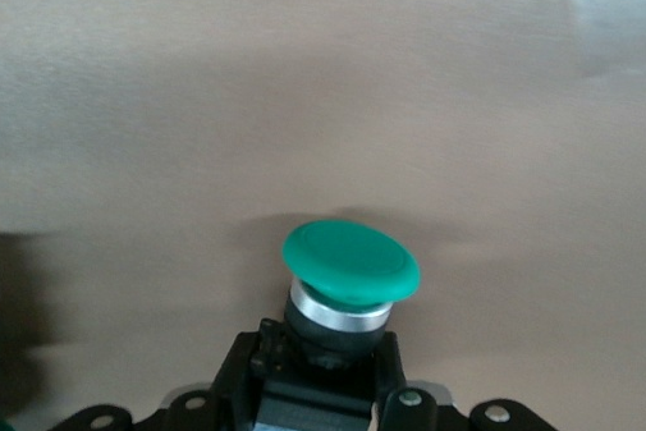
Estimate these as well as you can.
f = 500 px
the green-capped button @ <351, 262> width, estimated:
4 centimeters
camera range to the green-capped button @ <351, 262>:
14 centimeters
